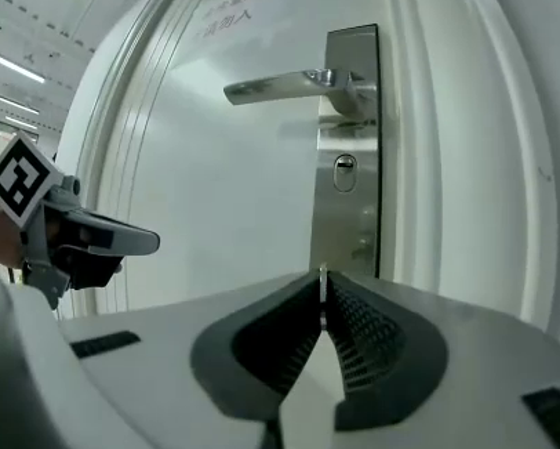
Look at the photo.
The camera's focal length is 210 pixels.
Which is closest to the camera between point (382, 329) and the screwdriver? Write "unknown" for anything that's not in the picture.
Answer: unknown
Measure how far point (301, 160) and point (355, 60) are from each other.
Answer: 14.3 cm
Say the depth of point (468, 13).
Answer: 8.1 cm
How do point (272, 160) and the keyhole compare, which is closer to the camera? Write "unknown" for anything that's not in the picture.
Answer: The keyhole
